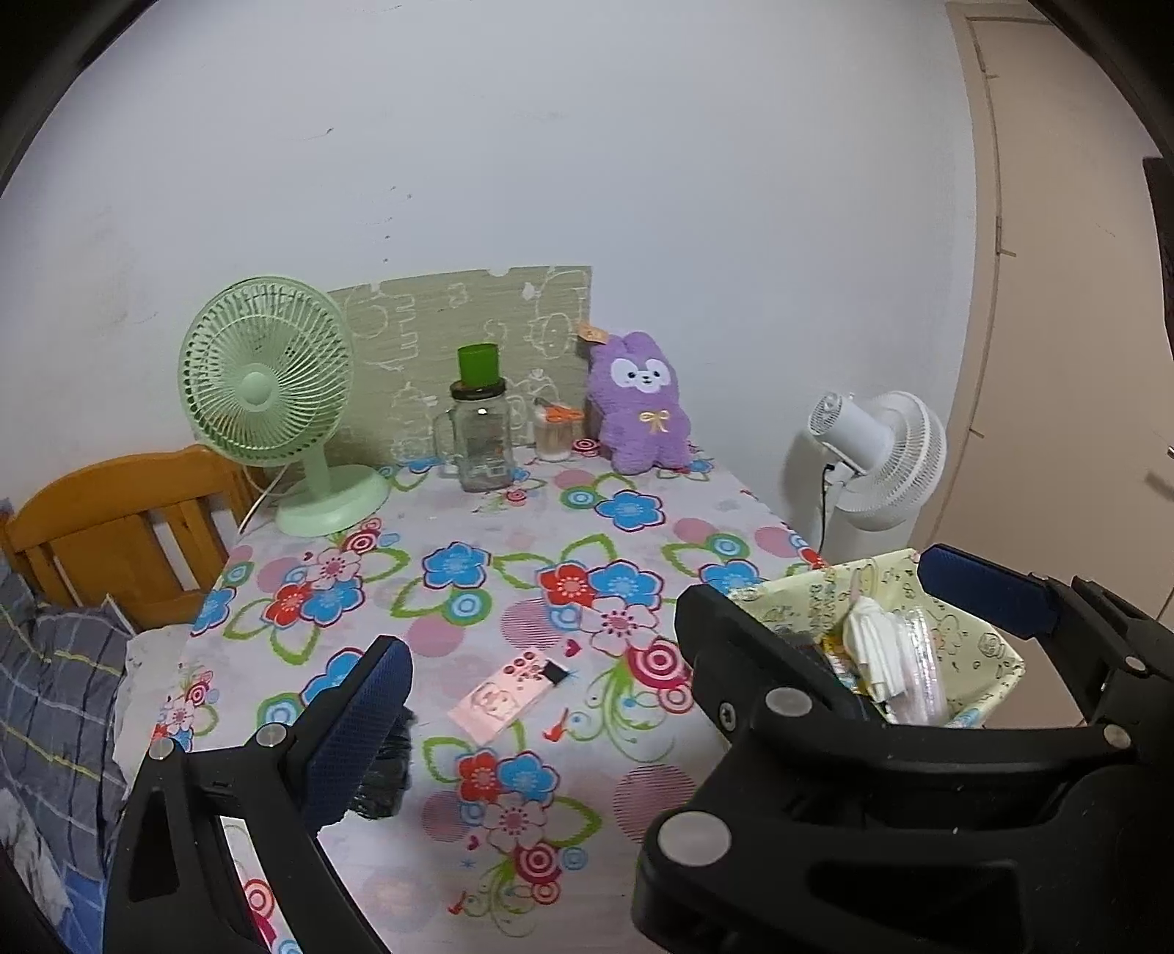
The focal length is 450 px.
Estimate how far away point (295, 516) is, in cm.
49.5
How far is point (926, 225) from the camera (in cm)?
68.8
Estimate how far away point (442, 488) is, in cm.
59.4
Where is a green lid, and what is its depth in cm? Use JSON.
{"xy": [478, 359], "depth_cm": 50.9}
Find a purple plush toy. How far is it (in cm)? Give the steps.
Position in the image: (629, 382)
Opposite edges: (602, 413), (678, 393)
Size in the image = √((678 - 602)² + (413 - 393)²) = 79 px
Physical size ≈ 11.4 cm
Depth = focal length · physical size / size in the image = 450 · 11.4 / 79 = 64.9 cm
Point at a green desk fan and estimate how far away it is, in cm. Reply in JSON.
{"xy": [266, 365], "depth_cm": 34.1}
